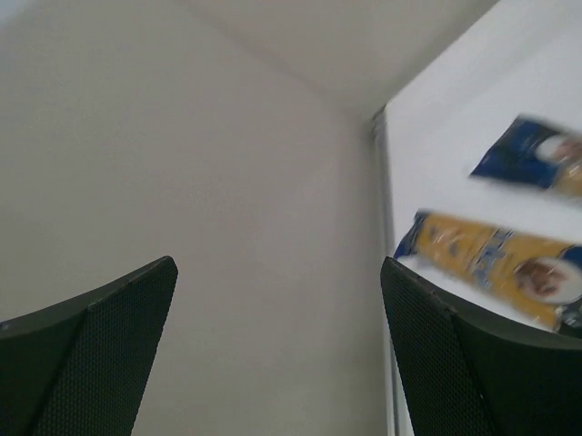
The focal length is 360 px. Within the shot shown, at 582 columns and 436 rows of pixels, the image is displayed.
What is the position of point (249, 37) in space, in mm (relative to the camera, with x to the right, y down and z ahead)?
(-74, -331, 638)

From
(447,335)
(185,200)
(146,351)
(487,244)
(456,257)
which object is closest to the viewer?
(447,335)

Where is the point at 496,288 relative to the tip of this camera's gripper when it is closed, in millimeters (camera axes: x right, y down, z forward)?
(189, 43, 166)

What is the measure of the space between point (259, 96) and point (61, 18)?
29.0cm

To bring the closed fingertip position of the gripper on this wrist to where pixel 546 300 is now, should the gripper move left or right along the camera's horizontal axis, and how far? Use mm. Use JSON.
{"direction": "right", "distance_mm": 203}

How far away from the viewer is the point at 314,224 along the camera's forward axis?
1.766 ft

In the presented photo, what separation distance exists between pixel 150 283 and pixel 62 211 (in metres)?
0.283

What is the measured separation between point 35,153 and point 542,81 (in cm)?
55.0

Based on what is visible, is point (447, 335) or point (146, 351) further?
point (146, 351)

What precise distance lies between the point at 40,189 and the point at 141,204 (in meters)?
0.093

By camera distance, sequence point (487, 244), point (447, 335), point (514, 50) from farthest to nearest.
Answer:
1. point (514, 50)
2. point (487, 244)
3. point (447, 335)

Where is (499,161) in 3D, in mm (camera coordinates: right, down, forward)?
(210, -61, 356)

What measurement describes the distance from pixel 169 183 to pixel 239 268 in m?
0.131

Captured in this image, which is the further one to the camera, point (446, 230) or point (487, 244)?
point (446, 230)

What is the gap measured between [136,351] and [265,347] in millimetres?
307

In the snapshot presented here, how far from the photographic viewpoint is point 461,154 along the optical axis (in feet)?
1.514

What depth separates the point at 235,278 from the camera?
0.419 m

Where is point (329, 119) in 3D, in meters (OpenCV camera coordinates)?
(0.076, -0.200, 0.699)

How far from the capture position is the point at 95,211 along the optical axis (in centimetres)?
36.1

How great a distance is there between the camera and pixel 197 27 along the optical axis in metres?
0.597

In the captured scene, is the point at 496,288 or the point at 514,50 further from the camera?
the point at 514,50

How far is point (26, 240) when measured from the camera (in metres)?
0.313

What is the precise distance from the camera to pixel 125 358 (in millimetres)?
102

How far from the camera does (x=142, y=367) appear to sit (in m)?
0.114

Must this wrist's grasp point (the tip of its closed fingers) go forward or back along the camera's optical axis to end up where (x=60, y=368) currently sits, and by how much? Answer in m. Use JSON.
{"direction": "back", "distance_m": 0.075}

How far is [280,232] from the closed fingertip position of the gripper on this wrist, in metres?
0.344

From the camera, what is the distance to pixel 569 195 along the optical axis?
304 mm
